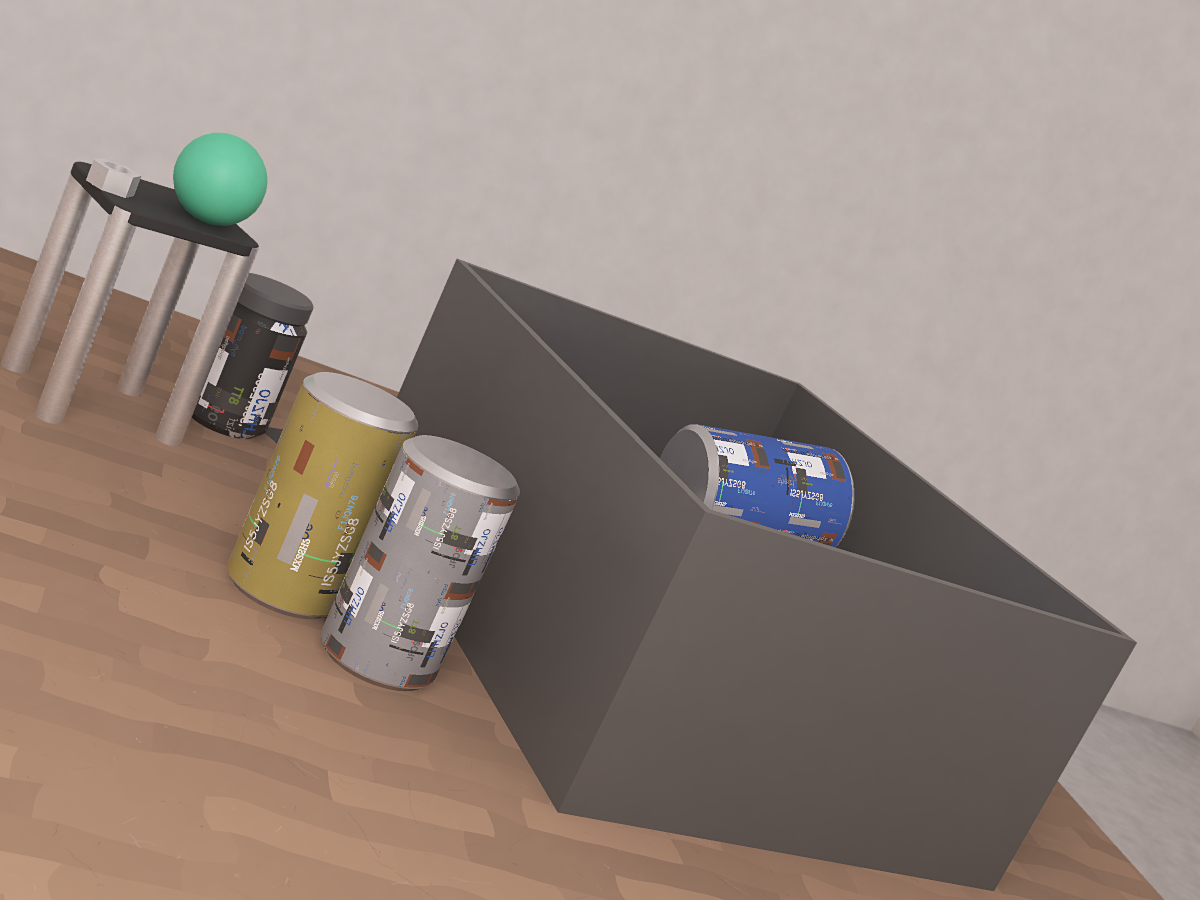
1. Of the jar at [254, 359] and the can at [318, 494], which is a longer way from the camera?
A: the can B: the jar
B
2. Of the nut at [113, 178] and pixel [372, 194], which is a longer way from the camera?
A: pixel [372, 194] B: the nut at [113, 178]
A
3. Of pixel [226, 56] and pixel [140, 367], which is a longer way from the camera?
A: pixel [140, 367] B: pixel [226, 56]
B
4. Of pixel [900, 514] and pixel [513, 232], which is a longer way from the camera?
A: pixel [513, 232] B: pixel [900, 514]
A
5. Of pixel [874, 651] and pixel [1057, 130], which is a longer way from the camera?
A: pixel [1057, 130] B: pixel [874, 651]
A
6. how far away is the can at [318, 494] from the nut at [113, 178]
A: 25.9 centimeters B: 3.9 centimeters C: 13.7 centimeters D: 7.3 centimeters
A
